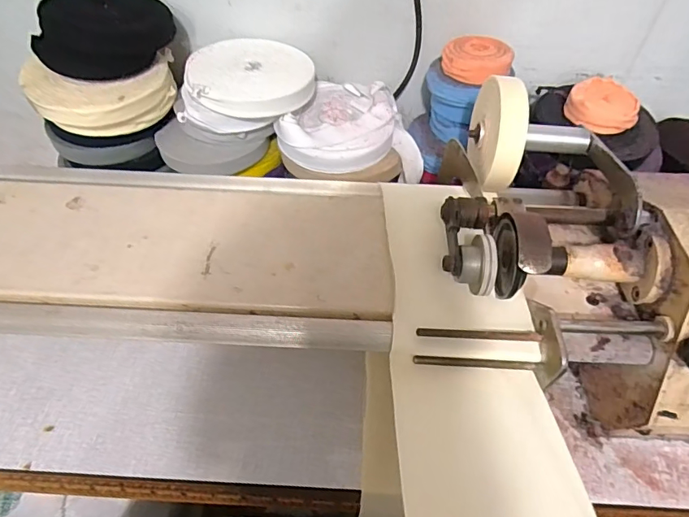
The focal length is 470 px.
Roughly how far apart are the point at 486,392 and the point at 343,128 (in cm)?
32.9

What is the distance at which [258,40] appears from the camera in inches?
22.26

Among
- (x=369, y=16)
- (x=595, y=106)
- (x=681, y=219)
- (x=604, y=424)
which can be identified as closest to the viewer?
(x=681, y=219)

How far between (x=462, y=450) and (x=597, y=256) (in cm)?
17.4

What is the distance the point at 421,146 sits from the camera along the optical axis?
1.846ft

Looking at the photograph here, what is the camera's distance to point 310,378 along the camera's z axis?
44.1 centimetres

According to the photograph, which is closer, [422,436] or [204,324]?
[422,436]

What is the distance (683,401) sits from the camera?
337 millimetres

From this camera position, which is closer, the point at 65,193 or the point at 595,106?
the point at 65,193

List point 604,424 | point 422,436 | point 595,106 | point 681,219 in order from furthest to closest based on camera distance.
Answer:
point 595,106, point 604,424, point 681,219, point 422,436

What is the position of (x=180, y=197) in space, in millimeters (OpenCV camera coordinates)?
(-152, -56, 434)

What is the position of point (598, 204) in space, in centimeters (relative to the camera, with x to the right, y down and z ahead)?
(23.4, -5.0, 43.1)

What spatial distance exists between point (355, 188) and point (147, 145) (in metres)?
0.284

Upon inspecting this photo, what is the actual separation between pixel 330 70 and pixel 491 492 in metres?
0.510

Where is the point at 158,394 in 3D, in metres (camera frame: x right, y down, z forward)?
(-0.169, 0.123, 0.424)

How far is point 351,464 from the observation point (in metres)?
0.391

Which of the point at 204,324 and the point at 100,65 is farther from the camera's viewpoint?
the point at 100,65

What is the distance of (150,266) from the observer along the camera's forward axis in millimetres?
376

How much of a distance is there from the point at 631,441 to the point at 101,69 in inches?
24.92

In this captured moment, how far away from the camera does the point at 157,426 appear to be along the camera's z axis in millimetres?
406

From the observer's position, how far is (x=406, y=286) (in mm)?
359

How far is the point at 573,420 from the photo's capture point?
42.1 cm

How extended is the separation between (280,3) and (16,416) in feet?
1.663
